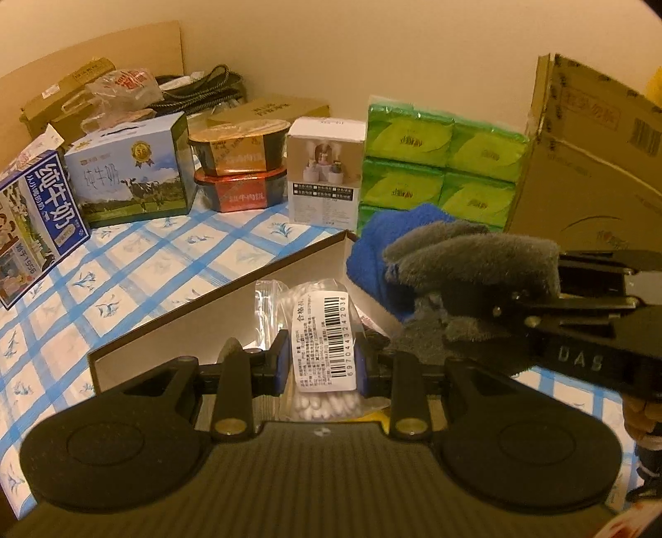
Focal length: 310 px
Tell me: the surface at (339,29) or the open brown box at pixel (215,308), which is nearer the camera? the open brown box at pixel (215,308)
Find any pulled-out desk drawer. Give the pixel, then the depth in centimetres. not in view
Compute the depth of the small white box in camera coordinates. 51.6 centimetres
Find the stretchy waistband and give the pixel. no stretchy waistband visible
distance the surface at (486,277) and the blue-checked cloth at pixel (123,265) 58.6 centimetres
The surface at (212,210) is how far from the camera? 63.7 centimetres
